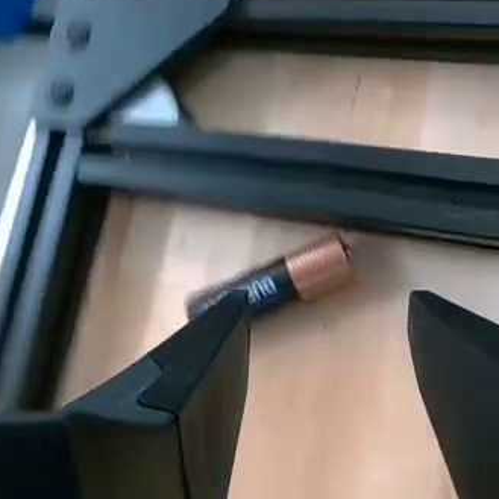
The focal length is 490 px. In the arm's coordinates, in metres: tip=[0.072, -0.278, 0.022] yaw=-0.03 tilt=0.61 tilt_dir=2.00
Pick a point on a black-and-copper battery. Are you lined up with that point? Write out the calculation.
Black-and-copper battery: at (313, 270)
Going straight down, the gripper lands at: (363, 310)
Offset right in the picture ≈ -0.011 m
Offset up in the picture ≈ 0.011 m
Picture right, in the arm's axes = (cos(yaw), sin(yaw)) = (cos(-0.03), sin(-0.03)) = (1.000, -0.030)
Picture up, in the arm's axes = (-sin(yaw), cos(yaw)) = (0.030, 1.000)
Move = offset right × picture right + offset up × picture up = -0.011 × (1.000, -0.030) + 0.011 × (0.030, 1.000) = (-0.011, 0.011) m
Target = tip + move = (0.072, -0.278) + (-0.011, 0.011) = (0.061, -0.267) m
Length of the move = √((-0.011)² + 0.011²) = 0.016 m
Lined up (within 0.02 m)? 0.016 < 0.02, so yes
